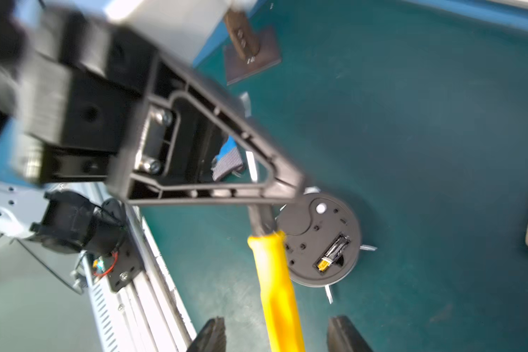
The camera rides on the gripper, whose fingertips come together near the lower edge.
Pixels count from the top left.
(1) Side of the small black gold-ended battery seen at (x=333, y=252) with respect to the end effector: left or right?
Solution: right
(2) Would the small black gold-ended battery seen at (x=333, y=252) remain out ahead of the end effector after it moves 10 centimetres forward?
Solution: Yes
